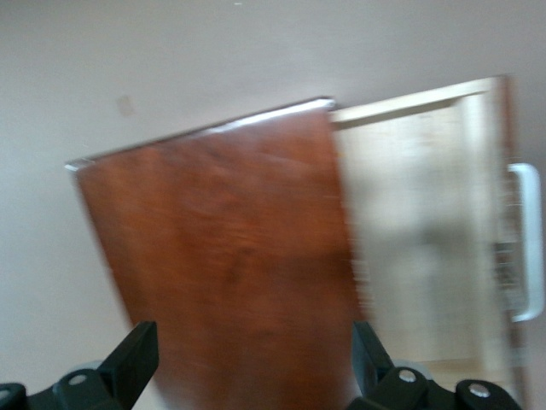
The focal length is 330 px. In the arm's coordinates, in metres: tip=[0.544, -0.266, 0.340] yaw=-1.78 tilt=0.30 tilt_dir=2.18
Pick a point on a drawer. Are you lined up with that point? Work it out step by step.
Drawer: at (419, 231)
Going straight down, the gripper lands at: (295, 232)
Offset right in the picture ≈ 0.122 m
Offset up in the picture ≈ -0.025 m
Picture right, in the arm's axes = (cos(yaw), sin(yaw)) = (cos(-1.78), sin(-1.78)) = (-0.208, -0.978)
Picture up, in the arm's axes = (-sin(yaw), cos(yaw)) = (0.978, -0.208)
Move = offset right × picture right + offset up × picture up = 0.122 × (-0.208, -0.978) + (-0.025) × (0.978, -0.208) = (-0.050, -0.114) m
Target = tip + move = (0.544, -0.266) + (-0.050, -0.114) = (0.494, -0.380) m
Distance to move = √((-0.050)² + (-0.114)²) = 0.124 m
Lined up (within 0.02 m)? 0.124 ≥ 0.02, so no
